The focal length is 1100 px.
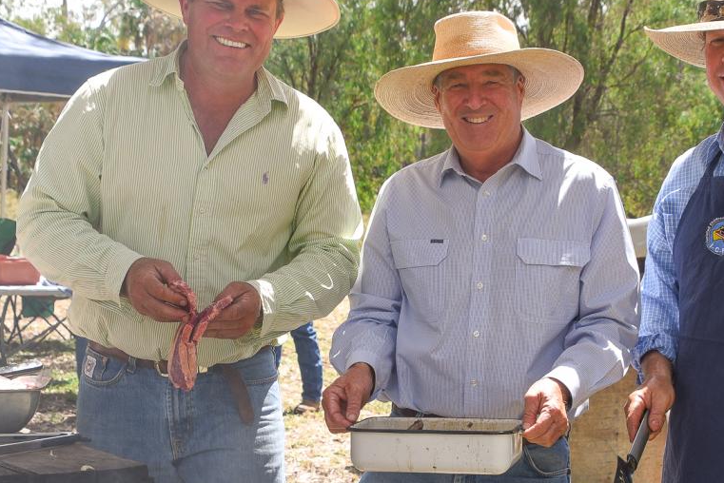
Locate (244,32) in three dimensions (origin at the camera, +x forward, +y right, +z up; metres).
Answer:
(3.06, -0.32, 0.57)

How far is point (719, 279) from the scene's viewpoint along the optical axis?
2.65 m

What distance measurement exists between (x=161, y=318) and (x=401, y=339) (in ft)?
2.01

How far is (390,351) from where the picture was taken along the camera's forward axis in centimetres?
288

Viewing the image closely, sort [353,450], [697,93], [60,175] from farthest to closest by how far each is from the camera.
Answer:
[697,93]
[60,175]
[353,450]

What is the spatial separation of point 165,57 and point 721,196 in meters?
1.55

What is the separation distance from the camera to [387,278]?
297 centimetres

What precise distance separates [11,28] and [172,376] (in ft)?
25.1

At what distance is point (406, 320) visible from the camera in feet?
9.54

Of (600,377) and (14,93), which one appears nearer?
(600,377)

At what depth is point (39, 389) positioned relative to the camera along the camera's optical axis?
3.04 m

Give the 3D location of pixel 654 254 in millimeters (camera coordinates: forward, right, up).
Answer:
(2942, 790, -34)

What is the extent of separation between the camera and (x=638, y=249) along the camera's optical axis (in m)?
6.35

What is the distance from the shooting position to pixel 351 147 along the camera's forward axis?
18.6 m

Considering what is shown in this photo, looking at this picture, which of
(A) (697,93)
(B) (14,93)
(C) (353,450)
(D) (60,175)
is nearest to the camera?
(C) (353,450)

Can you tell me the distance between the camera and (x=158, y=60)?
3.15 metres

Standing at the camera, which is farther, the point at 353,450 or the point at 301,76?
the point at 301,76

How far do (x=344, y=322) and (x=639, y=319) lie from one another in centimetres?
81

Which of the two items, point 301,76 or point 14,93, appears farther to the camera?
point 301,76

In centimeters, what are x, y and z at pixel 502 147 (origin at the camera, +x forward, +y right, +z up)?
(288, 37, 24)

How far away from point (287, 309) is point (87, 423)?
67 cm

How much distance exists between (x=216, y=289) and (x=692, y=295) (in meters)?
1.24

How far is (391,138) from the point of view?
18464 mm
